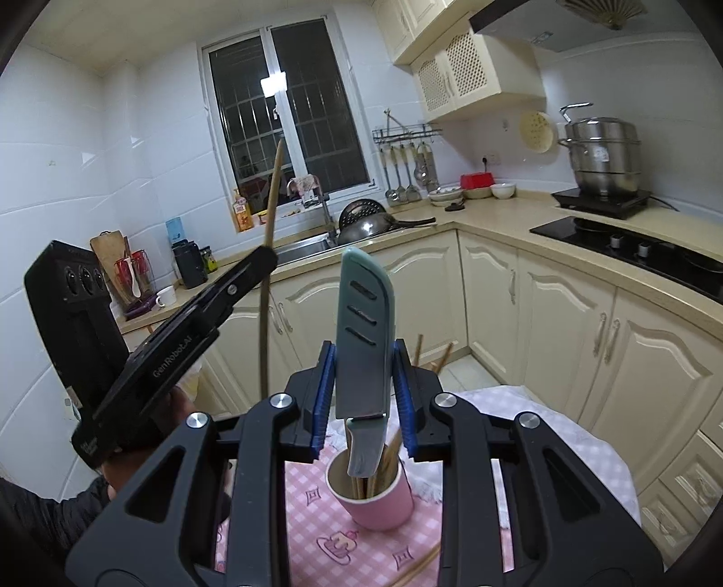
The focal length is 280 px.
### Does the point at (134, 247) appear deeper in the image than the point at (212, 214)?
No.

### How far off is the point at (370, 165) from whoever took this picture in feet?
From the look of it, the point at (370, 165) is 5.5 ft from the camera.

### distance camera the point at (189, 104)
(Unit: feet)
From the lens, the point at (189, 104) is about 3.9 ft away.

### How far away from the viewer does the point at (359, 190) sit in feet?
The depth of the point at (359, 190) is 5.5 ft.

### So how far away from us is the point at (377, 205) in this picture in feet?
From where the picture was taken, the point at (377, 205) is about 4.7 ft away.

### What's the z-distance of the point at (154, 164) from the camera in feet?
The depth at the point at (154, 164) is 4.0 ft.

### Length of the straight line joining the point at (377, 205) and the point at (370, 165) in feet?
The point at (377, 205) and the point at (370, 165) are 1.3 ft apart.

